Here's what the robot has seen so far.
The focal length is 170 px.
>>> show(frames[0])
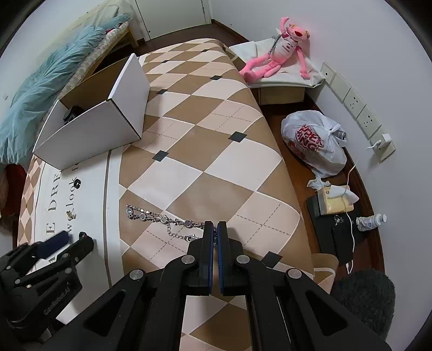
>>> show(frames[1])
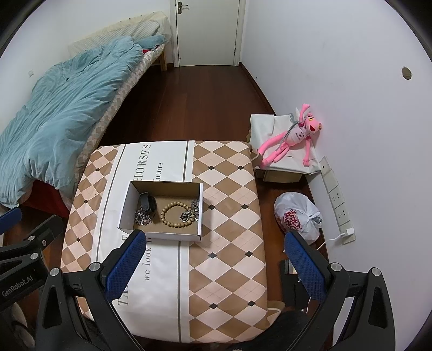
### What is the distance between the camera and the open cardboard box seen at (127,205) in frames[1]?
34 cm

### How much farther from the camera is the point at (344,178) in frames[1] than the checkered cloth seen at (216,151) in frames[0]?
41 cm

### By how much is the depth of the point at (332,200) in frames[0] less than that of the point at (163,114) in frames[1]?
84 cm

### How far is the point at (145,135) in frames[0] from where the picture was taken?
18 cm

